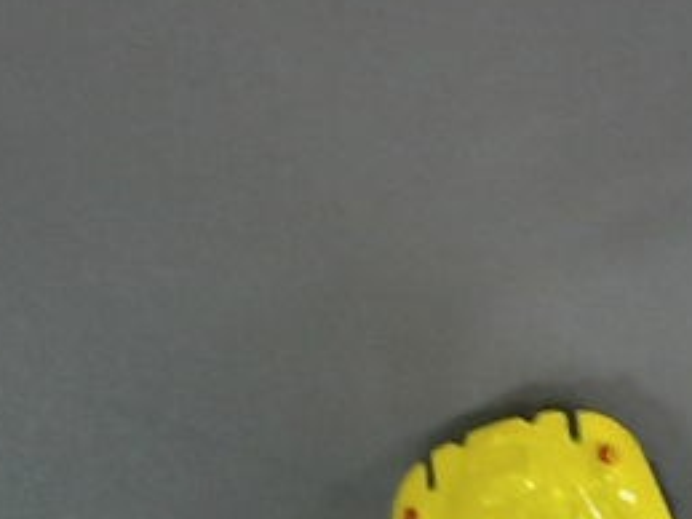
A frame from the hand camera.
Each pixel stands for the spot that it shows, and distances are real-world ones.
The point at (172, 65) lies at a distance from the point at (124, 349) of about 48 millimeters.
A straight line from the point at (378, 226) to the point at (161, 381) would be 46 millimeters long.
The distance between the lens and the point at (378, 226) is 198 millimeters.
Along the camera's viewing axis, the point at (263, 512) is 217 millimeters out.
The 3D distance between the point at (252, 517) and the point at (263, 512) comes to 2 millimeters.
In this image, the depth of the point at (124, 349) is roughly 210 millimeters.
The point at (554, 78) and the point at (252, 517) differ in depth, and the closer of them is the point at (554, 78).
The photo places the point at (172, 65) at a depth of 194 millimeters.
